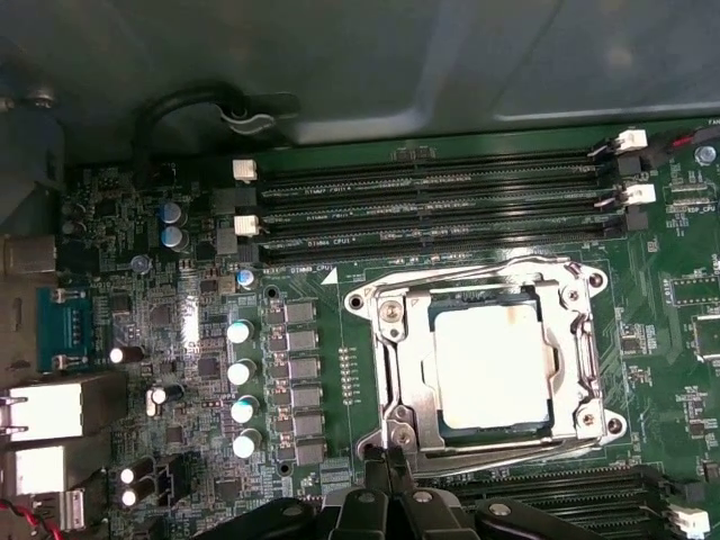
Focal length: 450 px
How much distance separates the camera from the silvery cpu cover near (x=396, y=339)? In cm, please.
16.5

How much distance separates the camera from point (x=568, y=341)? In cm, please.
16.5

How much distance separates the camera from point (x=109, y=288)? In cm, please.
17.1

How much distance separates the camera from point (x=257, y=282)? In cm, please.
16.8

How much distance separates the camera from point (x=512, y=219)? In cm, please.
17.3

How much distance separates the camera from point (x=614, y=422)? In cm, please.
17.0

